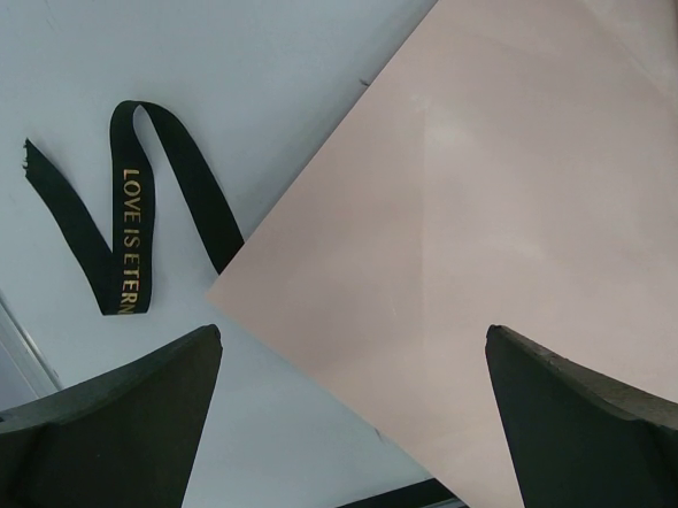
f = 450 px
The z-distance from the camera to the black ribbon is 28.3 cm.
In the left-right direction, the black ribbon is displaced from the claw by 15.1 cm to the left.
